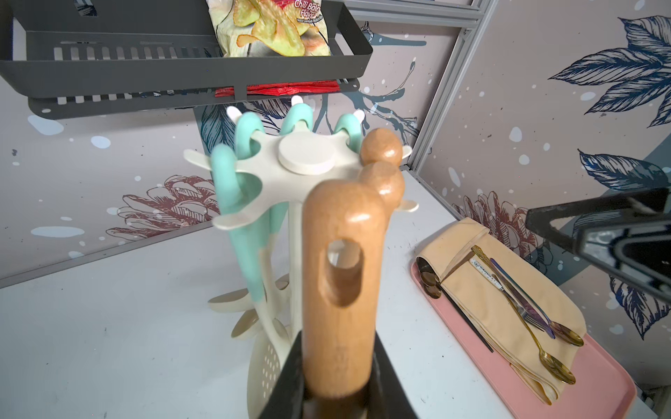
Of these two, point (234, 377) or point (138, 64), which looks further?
point (234, 377)

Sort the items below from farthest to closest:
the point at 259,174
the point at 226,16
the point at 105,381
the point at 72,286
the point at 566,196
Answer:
the point at 566,196 → the point at 72,286 → the point at 105,381 → the point at 226,16 → the point at 259,174

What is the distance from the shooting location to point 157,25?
0.307 m

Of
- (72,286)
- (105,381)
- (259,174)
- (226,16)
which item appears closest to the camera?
(259,174)

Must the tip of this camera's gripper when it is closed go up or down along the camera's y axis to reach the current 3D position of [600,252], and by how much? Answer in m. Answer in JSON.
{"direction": "up", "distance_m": 0.029}

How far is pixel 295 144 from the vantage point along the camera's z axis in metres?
0.107

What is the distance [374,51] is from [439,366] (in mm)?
634

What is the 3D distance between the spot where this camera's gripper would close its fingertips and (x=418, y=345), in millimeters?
434

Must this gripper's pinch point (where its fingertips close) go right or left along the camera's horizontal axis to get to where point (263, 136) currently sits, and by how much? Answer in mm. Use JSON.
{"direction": "left", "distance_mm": 34}

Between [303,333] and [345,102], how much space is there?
61.7 cm

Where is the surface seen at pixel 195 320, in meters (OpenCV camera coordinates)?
(-0.247, 0.194, 0.421)

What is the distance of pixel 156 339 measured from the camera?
394 millimetres

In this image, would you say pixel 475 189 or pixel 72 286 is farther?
pixel 475 189

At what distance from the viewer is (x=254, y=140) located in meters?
0.116

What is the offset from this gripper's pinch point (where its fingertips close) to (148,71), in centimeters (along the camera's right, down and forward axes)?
(-18.6, -17.6, 14.1)

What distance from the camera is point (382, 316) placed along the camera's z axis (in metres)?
0.474

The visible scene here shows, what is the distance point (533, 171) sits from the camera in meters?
0.570

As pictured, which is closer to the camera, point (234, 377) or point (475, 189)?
point (234, 377)

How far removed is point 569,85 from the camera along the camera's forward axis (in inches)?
18.81

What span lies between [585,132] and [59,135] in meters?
0.948

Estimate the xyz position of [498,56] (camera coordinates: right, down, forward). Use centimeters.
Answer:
(39.9, -33.8, 57.1)

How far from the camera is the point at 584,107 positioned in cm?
46.8

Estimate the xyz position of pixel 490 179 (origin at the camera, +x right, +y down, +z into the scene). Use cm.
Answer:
(44.0, -6.7, 66.2)

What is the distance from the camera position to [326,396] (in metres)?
0.061

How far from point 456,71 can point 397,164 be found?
0.713 m

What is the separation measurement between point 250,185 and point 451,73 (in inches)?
29.49

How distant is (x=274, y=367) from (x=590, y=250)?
27.9cm
